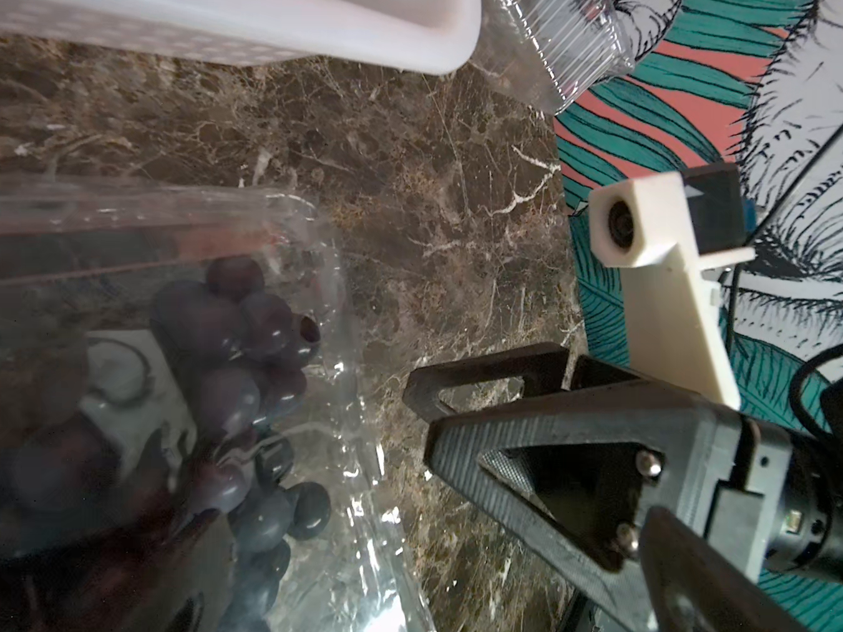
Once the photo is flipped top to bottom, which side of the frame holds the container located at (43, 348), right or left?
left
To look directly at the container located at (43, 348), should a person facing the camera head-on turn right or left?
right
